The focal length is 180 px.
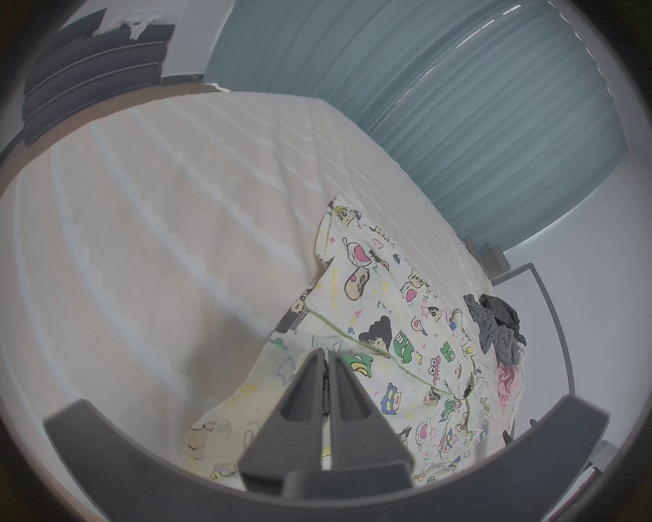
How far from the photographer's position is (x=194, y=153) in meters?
0.182

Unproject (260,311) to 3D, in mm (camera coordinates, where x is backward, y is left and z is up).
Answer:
(-148, 58, -45)

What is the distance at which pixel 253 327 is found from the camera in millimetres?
138

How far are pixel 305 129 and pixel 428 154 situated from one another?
110.4cm

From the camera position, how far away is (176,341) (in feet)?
0.326

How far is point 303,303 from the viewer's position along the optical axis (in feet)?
0.556

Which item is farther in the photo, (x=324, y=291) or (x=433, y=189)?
(x=433, y=189)

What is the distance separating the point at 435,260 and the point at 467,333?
258mm

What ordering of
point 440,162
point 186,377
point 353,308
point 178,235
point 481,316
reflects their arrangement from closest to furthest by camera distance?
point 186,377 < point 178,235 < point 353,308 < point 481,316 < point 440,162

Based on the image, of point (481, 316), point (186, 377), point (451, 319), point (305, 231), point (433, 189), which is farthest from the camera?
point (433, 189)

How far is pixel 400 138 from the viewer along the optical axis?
103.7cm

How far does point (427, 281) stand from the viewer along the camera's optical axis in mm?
392

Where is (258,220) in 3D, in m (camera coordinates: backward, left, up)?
(-0.193, 0.078, 0.047)

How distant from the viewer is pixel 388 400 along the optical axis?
0.542ft

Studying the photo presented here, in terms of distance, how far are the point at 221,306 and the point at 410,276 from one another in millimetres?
323

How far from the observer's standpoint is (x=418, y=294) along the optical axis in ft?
1.048

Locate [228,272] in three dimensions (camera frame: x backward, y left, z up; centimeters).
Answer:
(-14.8, 8.9, -1.1)

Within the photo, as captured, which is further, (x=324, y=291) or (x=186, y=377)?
(x=324, y=291)

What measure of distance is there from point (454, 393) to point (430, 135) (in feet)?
4.643

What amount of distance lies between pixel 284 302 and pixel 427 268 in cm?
40.6

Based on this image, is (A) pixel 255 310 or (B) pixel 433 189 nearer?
(A) pixel 255 310

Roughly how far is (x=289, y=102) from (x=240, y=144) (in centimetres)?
43.7

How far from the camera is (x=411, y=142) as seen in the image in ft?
3.368
